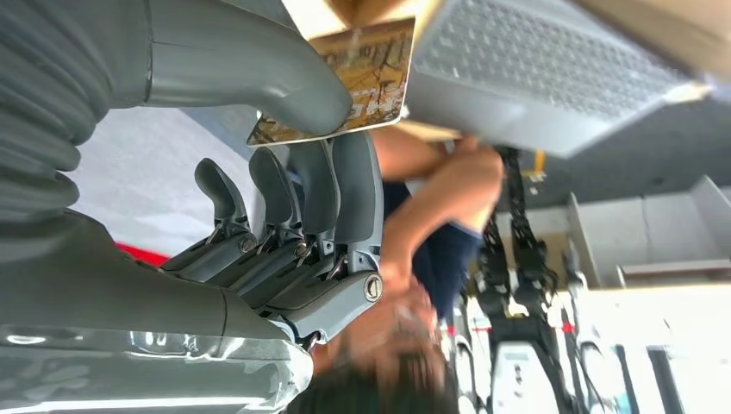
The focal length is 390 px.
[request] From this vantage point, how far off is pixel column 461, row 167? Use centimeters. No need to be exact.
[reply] 67 centimeters
